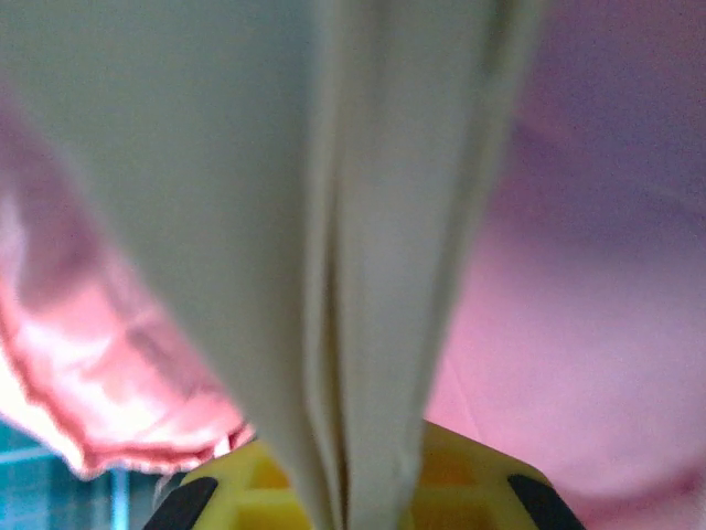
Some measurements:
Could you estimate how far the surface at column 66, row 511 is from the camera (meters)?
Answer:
About 0.606 m.
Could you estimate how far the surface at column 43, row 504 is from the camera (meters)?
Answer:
About 0.596 m.
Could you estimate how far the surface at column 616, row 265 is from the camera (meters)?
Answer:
About 0.154 m.
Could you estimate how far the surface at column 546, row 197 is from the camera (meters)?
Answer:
About 0.157 m.
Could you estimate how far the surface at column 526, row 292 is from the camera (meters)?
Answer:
About 0.173 m.
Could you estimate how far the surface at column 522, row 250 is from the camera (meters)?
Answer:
About 0.168 m.
